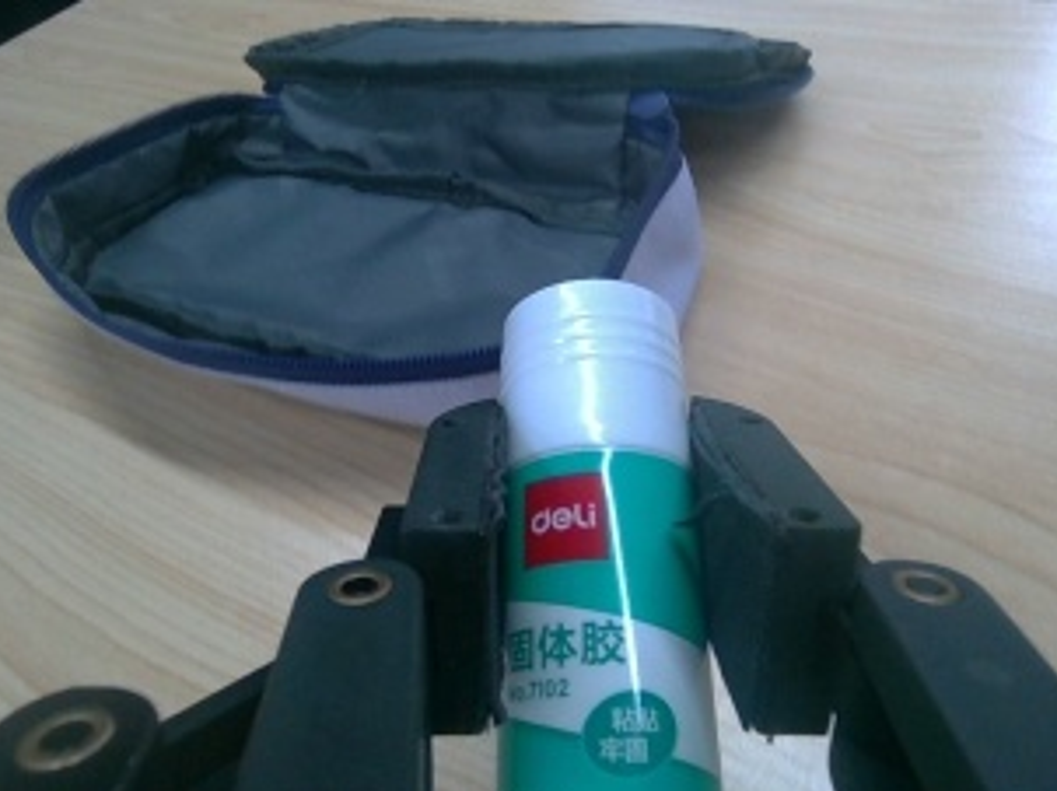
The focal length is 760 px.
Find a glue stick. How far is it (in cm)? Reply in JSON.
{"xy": [610, 726], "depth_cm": 7.6}
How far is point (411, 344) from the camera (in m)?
0.22
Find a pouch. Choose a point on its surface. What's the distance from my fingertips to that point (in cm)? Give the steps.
Where the fingertips would meet: pixel (590, 463), depth ≈ 11.2 cm
Pouch: pixel (302, 236), depth ≈ 27.2 cm
Ahead = object depth - fingertip depth = 27.2 - 11.2 = 16.0 cm
Right of the fingertips ≈ -9.0 cm
Down from the fingertips ≈ -7.2 cm
Distance = √(ahead² + right² + down²) = √(16.0² + (-9.0)² + (-7.2)²) = 19.7 cm
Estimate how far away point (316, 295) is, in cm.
24.8
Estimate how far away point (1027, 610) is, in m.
0.16
